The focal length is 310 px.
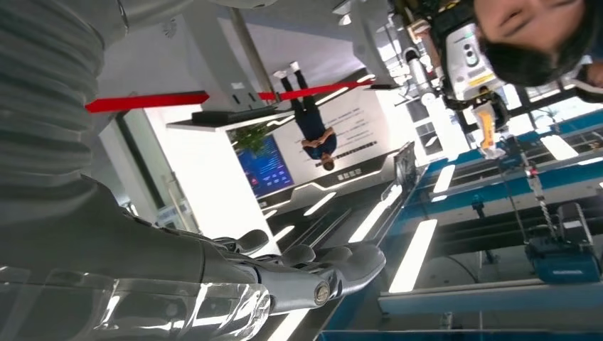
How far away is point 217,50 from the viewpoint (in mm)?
1298

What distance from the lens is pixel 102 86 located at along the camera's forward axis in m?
2.594

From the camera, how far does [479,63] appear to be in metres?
1.650

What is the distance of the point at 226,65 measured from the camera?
1303 mm

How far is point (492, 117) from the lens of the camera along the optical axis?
1596 millimetres

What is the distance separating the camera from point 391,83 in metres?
3.142

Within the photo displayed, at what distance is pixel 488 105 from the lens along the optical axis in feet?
5.264
